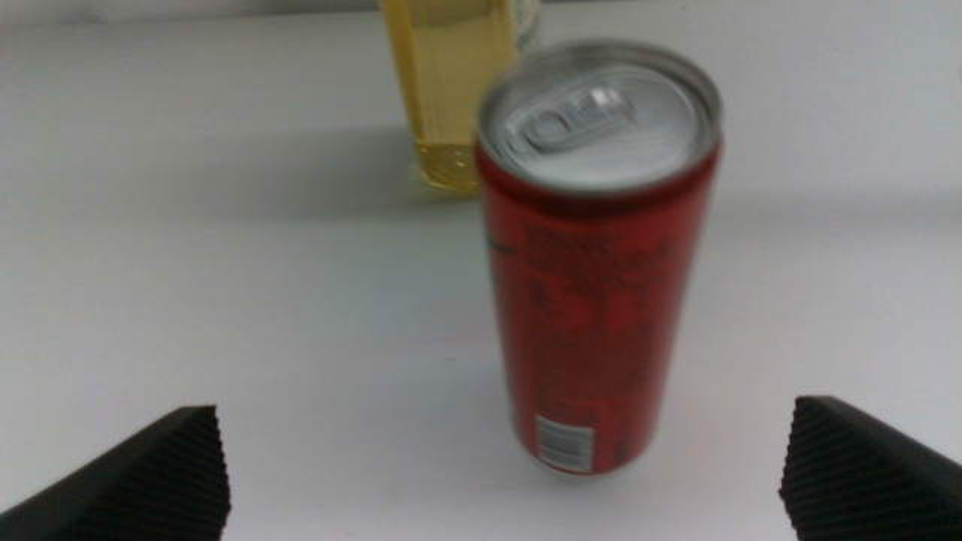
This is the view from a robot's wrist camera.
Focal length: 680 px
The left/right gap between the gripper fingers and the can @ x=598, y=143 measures 1.9 centimetres right.
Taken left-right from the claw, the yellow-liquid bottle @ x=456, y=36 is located 1.7 centimetres left.
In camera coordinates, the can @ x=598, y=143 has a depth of 14.3 centimetres.
